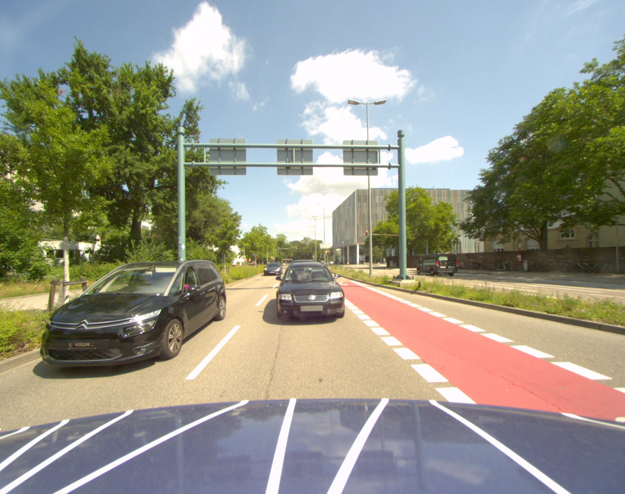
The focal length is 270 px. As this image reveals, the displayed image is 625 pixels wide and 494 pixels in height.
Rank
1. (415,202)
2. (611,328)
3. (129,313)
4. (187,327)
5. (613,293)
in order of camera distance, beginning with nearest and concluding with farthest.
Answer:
(129,313)
(187,327)
(611,328)
(613,293)
(415,202)

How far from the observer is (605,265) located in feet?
81.3

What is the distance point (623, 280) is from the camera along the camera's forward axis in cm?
1902

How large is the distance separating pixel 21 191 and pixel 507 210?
3444 cm

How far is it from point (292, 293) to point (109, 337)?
3906 millimetres

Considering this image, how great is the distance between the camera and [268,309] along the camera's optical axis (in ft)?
30.0

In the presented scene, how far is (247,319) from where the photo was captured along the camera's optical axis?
7.61 metres

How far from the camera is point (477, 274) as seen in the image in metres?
30.2

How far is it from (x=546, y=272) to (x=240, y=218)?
36.6 meters

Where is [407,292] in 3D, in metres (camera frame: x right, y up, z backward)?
(3.88, -1.95, -11.62)

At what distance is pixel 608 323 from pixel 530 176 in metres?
28.6

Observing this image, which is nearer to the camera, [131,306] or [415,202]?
[131,306]

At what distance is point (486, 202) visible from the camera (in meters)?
30.6

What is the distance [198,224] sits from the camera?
33.3 metres

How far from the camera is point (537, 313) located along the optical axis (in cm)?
704

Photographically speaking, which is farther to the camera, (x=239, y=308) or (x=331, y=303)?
(x=239, y=308)

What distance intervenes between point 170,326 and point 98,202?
451 cm

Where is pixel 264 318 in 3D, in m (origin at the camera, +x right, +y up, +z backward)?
(-1.44, -2.09, -7.75)

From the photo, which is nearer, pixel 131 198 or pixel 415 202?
pixel 131 198

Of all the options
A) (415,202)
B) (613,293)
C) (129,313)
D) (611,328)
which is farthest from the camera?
(415,202)

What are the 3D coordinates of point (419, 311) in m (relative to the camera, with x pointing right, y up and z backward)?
(3.11, -1.94, -8.24)

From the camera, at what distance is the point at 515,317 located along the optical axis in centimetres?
693

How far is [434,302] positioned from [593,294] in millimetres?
9157
